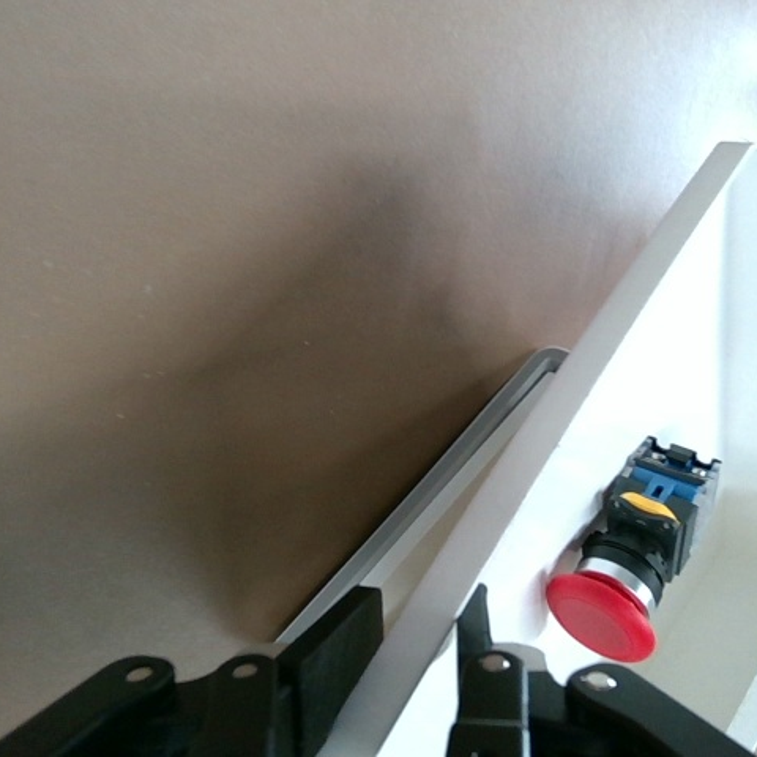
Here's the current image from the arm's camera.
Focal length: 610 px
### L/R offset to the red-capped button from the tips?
5.6 centimeters to the right

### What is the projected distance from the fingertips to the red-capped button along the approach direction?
2.8 centimeters

